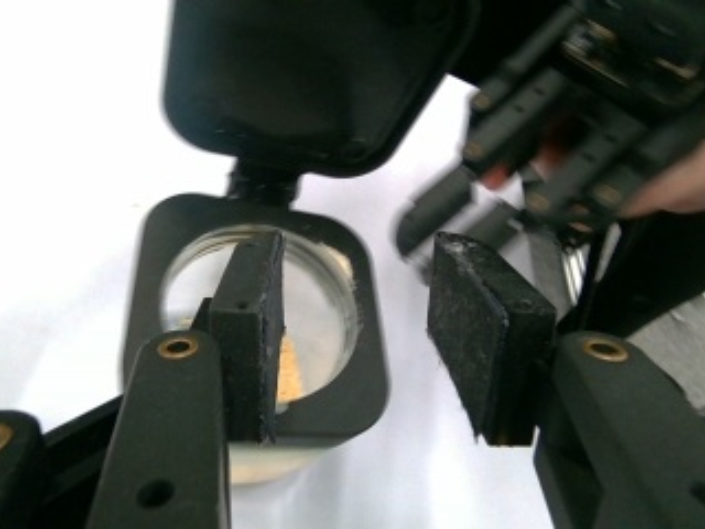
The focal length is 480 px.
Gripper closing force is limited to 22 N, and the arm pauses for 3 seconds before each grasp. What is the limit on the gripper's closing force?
22 N
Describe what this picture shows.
Black gripper jaws are held over a container with a black rim and an open black lid on a white surface, with another black gripper and part of a hand to the right.
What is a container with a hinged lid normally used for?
Storing things and keeping them covered
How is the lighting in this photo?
It is bright, with the white surface looking washed out in places.
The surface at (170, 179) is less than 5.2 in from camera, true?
no
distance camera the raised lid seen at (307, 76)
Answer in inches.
5.1 in
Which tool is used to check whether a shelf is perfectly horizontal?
A spirit level
